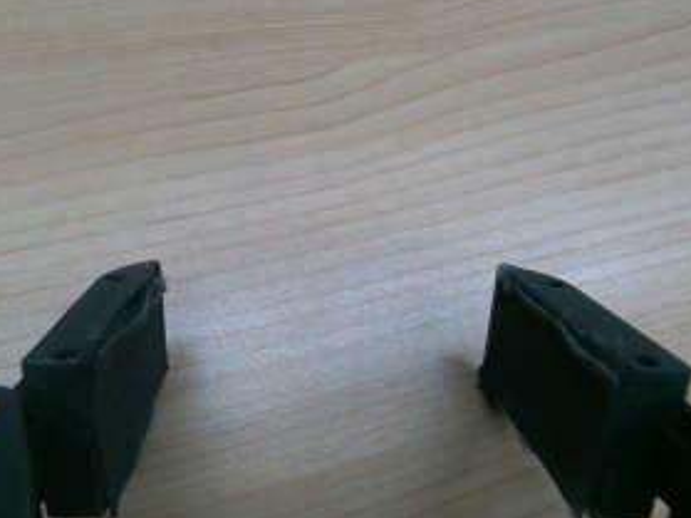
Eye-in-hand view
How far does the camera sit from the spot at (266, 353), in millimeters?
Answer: It's about 115 mm away.
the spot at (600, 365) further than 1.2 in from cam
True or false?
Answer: True
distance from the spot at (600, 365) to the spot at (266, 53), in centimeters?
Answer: Approximately 12.6 cm.
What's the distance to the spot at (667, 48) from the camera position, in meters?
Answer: That's 0.181 m.
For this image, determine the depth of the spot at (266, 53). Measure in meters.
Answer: I'd say 0.158 m.
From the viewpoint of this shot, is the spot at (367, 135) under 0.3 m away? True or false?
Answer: True
